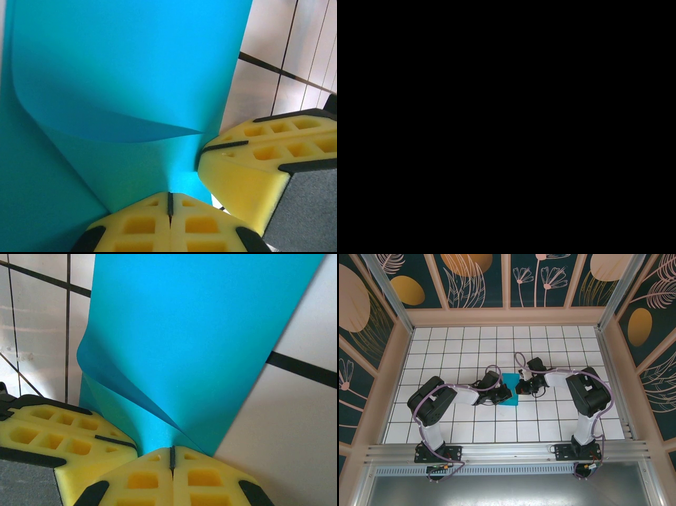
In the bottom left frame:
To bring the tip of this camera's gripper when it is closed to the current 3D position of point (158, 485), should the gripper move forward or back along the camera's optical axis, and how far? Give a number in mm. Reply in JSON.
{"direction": "back", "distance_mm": 31}

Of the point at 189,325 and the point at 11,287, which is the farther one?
the point at 11,287

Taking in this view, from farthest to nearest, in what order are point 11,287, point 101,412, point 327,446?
1. point 11,287
2. point 101,412
3. point 327,446

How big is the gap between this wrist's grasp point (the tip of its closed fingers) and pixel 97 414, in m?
0.06

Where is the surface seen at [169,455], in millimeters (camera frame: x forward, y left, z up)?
(80, 0, -28)

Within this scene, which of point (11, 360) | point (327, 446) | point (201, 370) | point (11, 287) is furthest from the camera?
point (11, 360)

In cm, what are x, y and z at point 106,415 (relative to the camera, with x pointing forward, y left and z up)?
(12.2, 3.6, -2.0)

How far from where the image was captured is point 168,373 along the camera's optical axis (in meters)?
0.09

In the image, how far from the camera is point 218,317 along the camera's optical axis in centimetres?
7.0

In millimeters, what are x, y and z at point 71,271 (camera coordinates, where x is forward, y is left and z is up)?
(119, 56, 64)

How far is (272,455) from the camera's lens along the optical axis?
0.07 metres

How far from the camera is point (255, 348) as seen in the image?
0.07m

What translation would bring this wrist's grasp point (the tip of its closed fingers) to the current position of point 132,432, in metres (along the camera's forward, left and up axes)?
(0.018, 0.021, 0.007)

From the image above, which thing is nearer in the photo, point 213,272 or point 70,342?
point 213,272

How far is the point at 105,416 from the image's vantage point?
0.12 m

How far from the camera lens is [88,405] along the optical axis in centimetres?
13.5

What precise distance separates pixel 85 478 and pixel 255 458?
0.07m

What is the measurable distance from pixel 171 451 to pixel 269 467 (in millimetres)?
36

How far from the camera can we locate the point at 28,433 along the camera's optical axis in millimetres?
93

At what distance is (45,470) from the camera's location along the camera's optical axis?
0.08 meters

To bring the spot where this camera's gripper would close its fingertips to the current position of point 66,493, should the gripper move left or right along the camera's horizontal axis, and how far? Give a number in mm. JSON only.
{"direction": "left", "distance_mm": 42}

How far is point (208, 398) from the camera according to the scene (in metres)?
0.08

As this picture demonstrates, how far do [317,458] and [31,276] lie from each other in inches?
7.85

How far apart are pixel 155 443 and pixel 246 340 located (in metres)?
0.06

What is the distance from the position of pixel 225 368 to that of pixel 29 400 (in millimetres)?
108

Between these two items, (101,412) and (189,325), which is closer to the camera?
(189,325)
